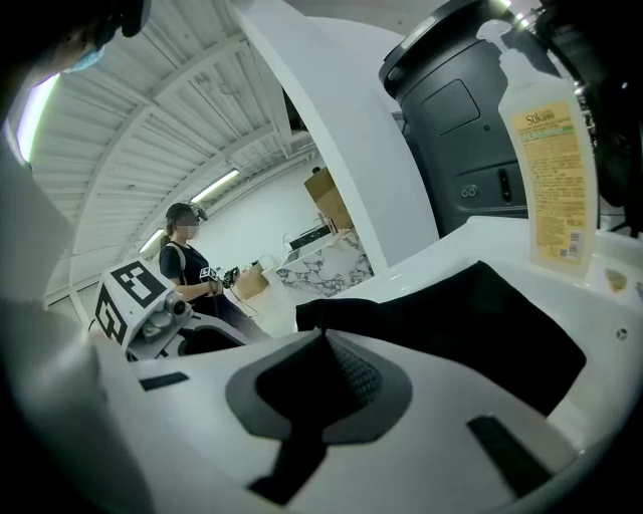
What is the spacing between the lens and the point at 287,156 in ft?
10.593

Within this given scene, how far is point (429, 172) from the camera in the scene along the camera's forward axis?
445 mm

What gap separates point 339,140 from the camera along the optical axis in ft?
1.284

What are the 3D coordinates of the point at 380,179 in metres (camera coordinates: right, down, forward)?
(0.173, -0.245, 0.427)

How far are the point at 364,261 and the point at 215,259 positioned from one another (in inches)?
176.02

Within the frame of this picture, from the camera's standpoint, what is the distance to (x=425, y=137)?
374mm

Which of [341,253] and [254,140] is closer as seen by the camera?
[341,253]

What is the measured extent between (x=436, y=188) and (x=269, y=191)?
12.500 feet

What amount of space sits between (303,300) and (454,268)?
749mm

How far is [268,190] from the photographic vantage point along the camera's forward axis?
3504 millimetres

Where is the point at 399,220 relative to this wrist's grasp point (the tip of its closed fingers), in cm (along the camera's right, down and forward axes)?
(25.2, -17.6, 35.5)

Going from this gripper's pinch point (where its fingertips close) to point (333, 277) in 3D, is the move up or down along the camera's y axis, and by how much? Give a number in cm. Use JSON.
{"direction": "down", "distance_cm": 5.6}

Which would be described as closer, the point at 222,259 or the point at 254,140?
the point at 254,140

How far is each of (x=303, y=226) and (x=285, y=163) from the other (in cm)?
169.9

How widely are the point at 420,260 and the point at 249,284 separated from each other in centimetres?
334.4

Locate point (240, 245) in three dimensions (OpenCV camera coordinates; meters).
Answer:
(-2.236, -0.326, 3.739)

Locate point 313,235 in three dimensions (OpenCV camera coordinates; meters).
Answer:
(-0.114, -0.239, 1.614)

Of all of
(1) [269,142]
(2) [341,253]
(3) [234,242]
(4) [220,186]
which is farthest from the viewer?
(3) [234,242]

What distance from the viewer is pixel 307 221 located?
3680 mm

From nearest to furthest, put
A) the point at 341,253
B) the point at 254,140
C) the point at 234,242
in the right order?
the point at 341,253 < the point at 254,140 < the point at 234,242

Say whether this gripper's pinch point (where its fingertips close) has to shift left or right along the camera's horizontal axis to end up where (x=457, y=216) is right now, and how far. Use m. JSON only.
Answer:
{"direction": "right", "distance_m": 0.463}

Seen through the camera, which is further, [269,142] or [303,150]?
[303,150]

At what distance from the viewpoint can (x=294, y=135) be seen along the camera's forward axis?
256.6 cm

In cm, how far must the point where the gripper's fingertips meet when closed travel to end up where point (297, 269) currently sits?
70.4

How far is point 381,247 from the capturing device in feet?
1.566

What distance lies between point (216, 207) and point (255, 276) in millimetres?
2275

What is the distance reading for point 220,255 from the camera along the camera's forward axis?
12.391ft
